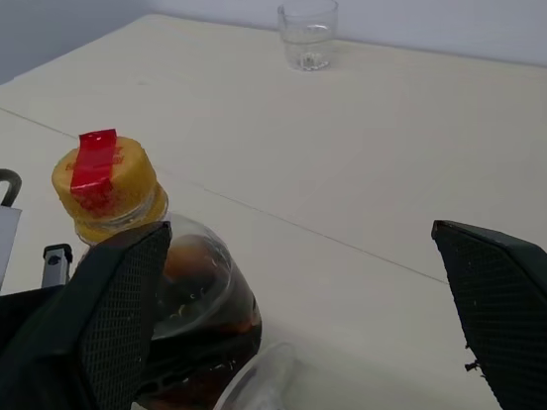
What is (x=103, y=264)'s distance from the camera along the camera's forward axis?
7.0 centimetres

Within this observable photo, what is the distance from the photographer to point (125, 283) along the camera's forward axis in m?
0.07

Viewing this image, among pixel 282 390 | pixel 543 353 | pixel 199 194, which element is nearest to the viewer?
pixel 543 353

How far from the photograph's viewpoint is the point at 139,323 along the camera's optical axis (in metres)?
0.08

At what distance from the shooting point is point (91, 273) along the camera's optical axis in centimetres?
6.9

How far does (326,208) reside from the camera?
14.11 inches

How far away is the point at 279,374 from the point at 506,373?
6.88 inches

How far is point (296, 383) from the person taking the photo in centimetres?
24.8

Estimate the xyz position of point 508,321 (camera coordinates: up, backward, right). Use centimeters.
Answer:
(-2.2, -7.4, 4.4)

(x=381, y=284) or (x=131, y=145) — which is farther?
(x=381, y=284)

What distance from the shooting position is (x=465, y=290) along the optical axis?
0.09m

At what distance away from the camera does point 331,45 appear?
0.54 meters

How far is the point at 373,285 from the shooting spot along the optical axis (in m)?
0.30

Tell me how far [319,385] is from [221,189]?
0.21 meters

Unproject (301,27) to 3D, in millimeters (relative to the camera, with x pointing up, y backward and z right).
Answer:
(242, -525, 38)

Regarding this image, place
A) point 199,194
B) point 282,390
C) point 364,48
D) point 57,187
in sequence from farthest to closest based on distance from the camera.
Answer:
point 364,48 > point 199,194 > point 282,390 > point 57,187

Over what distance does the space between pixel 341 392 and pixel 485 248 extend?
0.633ft

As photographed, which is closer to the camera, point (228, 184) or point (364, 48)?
point (228, 184)

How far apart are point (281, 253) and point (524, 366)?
0.26 meters

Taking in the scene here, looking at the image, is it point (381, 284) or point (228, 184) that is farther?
point (228, 184)

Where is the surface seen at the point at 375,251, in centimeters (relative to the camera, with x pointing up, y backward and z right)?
(-3.7, -31.9, 8.2)

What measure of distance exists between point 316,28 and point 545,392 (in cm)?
53.2

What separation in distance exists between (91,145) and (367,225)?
0.875 ft
